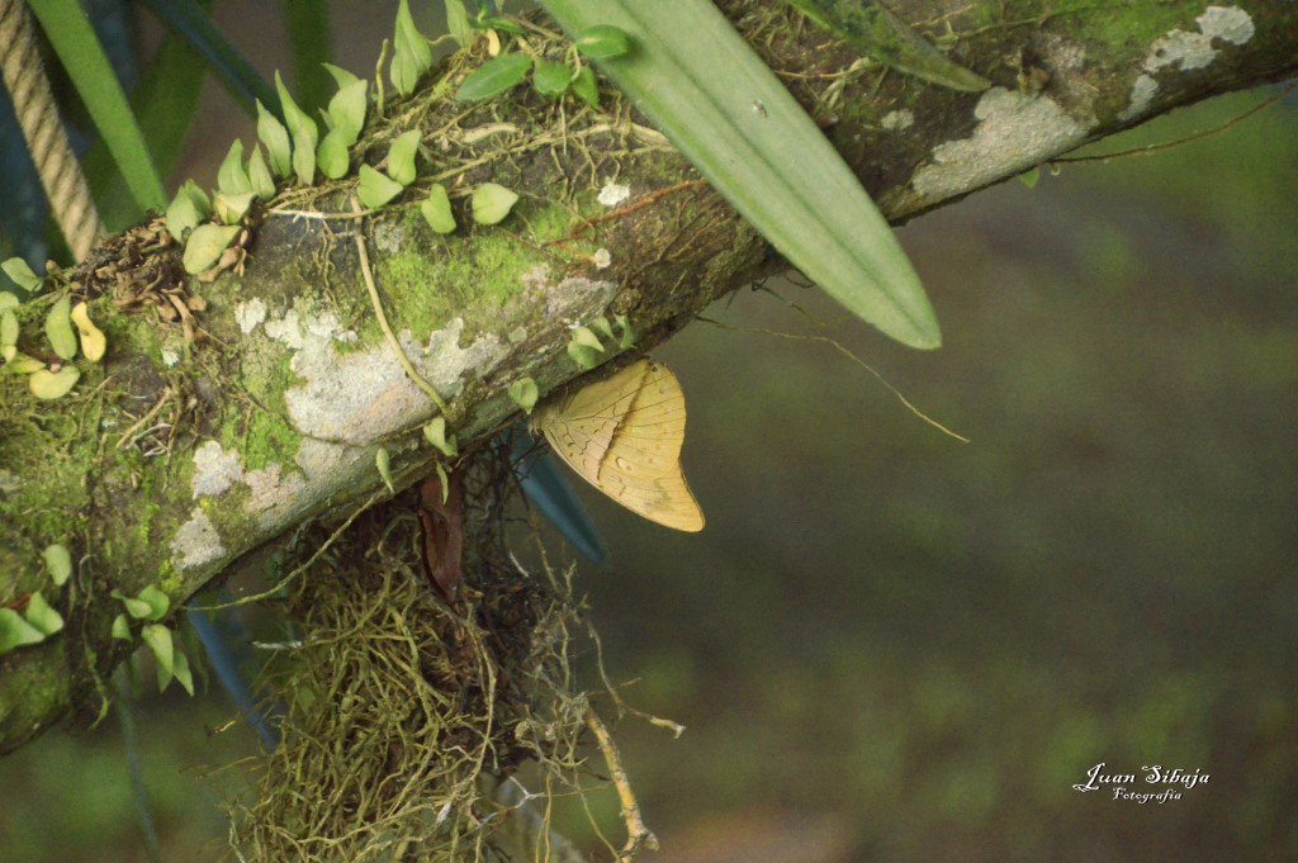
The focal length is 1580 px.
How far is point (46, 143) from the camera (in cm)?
62.8
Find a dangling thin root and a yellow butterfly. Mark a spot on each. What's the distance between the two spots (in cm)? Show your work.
Dangling thin root: at (624, 791), depth ≈ 60.7 cm
Yellow butterfly: at (628, 441), depth ≈ 59.9 cm
Difference across the image ≈ 13.4 cm
Depth difference = 60.7 − 59.9 = 0.8 cm
Straight-line distance = √(difference across the image² + depth difference²) = √(13.4² + 0.8²) = 13.4 cm
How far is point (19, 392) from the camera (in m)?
0.538
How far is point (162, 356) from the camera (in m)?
0.540
